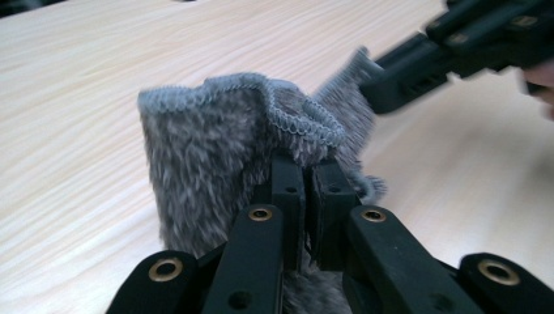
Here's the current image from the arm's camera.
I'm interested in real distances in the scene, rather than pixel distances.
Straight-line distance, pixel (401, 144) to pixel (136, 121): 210 millimetres.
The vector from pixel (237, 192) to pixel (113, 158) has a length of 137 millimetres.
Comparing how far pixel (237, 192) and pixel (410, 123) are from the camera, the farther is pixel (410, 123).
